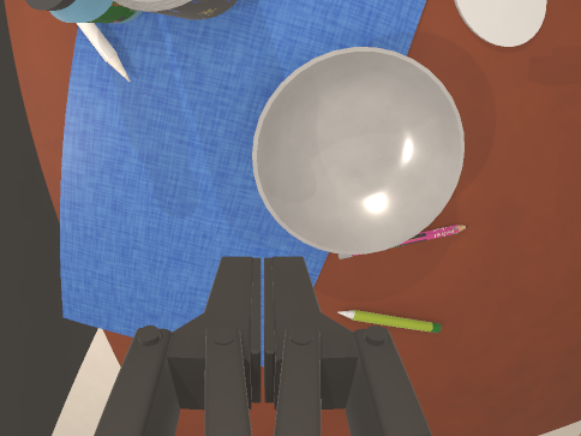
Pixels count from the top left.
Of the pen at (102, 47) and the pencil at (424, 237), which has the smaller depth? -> pen
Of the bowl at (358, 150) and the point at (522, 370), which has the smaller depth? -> bowl at (358, 150)
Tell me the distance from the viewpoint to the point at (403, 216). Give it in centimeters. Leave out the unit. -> 29.6
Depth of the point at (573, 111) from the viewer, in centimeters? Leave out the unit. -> 29.4
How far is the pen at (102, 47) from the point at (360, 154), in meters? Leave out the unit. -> 0.215
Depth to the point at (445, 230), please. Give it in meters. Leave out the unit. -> 0.337
